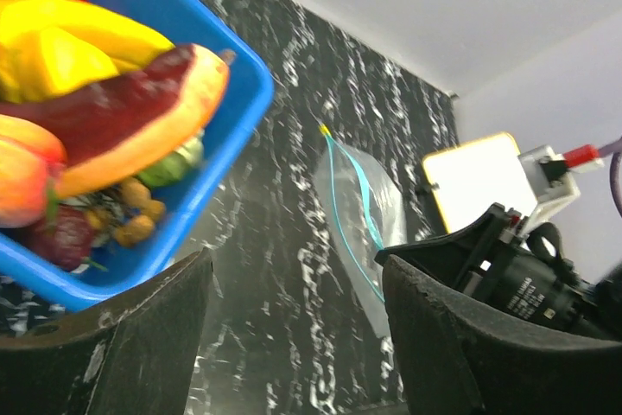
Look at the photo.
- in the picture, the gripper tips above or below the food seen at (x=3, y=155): Below.
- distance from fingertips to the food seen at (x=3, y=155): 8.0in.
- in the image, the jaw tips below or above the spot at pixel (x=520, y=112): Below.
